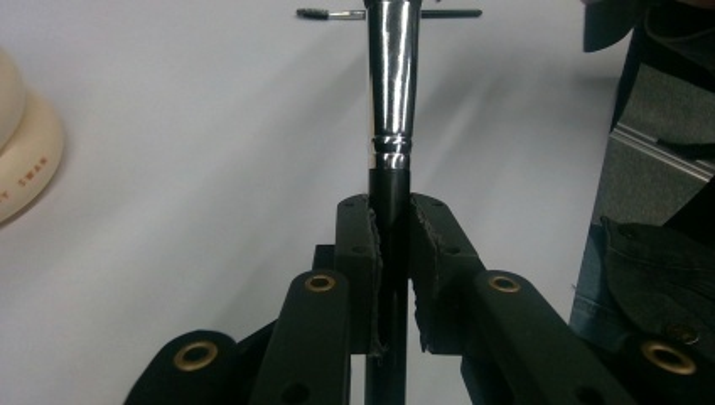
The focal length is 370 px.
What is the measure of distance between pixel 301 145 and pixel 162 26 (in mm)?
157

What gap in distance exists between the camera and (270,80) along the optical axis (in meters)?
0.26

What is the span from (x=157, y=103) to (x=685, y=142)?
166.0 cm

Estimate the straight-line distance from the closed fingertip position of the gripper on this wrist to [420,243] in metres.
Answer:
0.03

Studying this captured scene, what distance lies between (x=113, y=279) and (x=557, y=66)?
14.03 inches

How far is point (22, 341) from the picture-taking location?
162 mm

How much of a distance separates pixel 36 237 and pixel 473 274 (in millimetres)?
220

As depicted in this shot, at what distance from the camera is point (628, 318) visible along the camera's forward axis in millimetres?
276

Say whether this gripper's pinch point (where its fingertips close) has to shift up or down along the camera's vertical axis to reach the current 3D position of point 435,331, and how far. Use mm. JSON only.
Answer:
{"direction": "down", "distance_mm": 18}

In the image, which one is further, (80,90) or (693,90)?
(693,90)

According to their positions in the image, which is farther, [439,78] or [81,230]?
[439,78]

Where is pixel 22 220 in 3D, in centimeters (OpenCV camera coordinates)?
(-17.5, 0.9, 19.0)

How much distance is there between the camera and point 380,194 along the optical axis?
0.09 meters

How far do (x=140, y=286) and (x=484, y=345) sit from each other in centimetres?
17.6

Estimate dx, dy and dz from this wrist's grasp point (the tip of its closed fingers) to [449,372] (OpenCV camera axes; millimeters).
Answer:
(35, 75, 64)

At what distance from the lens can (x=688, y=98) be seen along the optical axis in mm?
1411

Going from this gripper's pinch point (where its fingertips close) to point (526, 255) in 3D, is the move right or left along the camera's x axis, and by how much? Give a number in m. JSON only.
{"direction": "right", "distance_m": 0.091}

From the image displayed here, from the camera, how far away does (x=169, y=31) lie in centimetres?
27.8

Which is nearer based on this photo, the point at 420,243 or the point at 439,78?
the point at 420,243

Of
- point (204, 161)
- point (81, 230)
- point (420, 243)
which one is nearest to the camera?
point (420, 243)

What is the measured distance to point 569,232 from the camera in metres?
0.23

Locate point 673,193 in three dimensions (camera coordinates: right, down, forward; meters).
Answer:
(1.004, -0.030, 1.153)

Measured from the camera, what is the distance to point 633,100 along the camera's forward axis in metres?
1.35

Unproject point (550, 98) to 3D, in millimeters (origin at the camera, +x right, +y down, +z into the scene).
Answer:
(154, -83, 291)

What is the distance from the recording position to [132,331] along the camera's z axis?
6.67 inches

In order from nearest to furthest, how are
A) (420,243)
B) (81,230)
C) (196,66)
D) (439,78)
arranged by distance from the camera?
(420,243)
(81,230)
(196,66)
(439,78)

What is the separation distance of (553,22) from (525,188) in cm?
20.8
